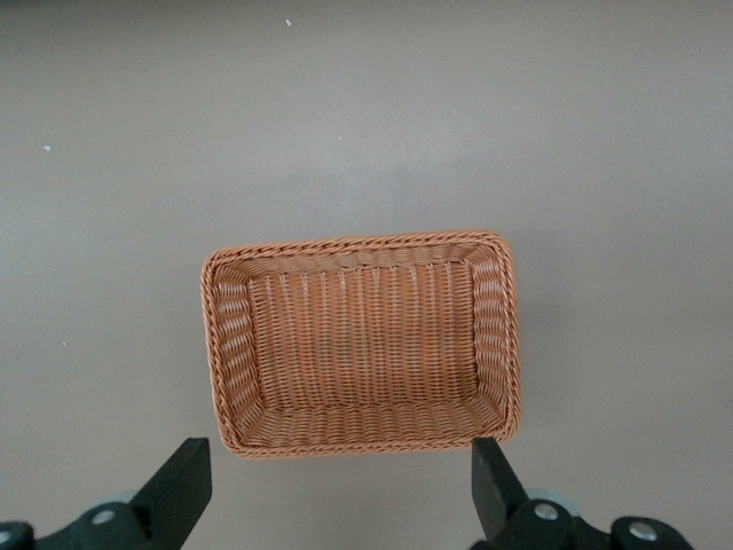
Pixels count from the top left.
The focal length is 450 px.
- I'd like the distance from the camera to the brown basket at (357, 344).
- 54.6 cm
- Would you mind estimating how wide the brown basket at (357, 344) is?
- 23.4 cm
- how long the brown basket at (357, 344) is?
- 33.8 cm
